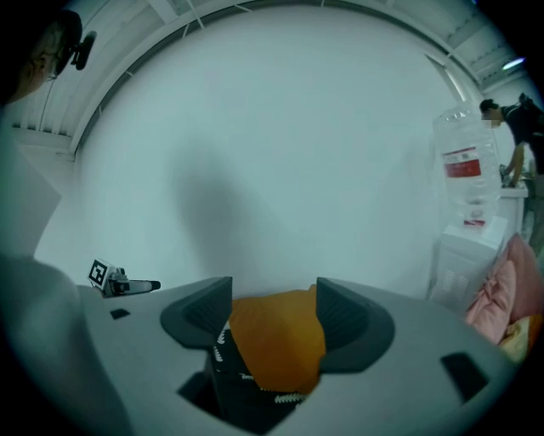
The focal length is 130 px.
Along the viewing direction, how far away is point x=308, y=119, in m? approximately 0.392 meters
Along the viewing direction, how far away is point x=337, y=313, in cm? approximately 5.8 centimeters
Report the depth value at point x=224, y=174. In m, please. approximately 0.437 meters
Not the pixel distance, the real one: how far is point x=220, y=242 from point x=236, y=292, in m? approximately 0.228 meters
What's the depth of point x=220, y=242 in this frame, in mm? approximately 467 millimeters
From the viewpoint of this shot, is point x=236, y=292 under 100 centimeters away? yes
